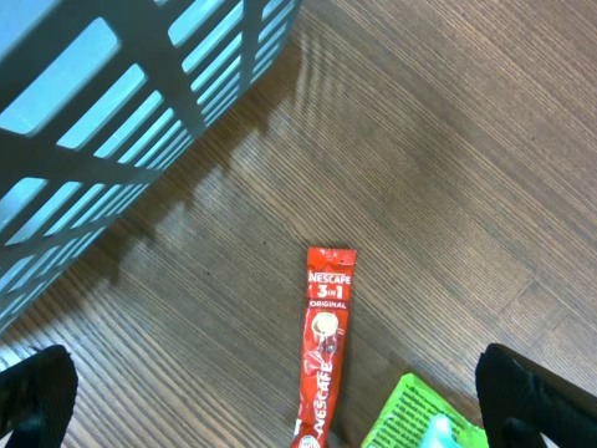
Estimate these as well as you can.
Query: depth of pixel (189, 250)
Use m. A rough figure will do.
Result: Approximately 0.28 m.
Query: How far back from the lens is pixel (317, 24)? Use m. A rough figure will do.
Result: Roughly 0.29 m.
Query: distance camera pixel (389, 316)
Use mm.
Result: Estimated at 298 mm.
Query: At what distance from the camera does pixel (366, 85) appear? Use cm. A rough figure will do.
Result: Around 30 cm.
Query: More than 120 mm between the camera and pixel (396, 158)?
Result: Yep
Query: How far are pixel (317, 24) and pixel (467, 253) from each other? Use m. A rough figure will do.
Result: Somewhere around 0.20 m.
